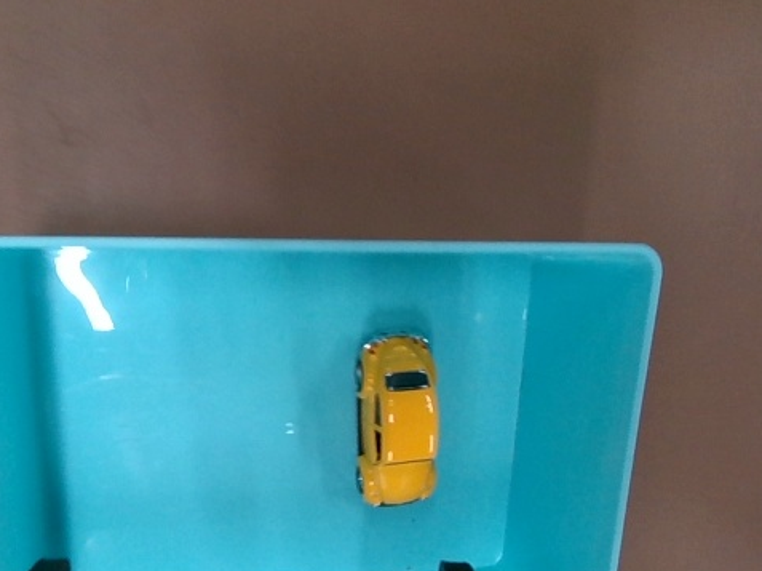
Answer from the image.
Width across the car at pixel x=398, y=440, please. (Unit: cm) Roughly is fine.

approximately 4 cm

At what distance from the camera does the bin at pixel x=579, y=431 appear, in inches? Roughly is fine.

approximately 13 in

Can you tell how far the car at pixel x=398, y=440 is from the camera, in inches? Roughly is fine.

approximately 13 in

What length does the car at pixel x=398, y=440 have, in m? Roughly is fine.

approximately 0.10 m

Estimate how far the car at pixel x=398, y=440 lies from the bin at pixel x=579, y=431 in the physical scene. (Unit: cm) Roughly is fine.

approximately 10 cm

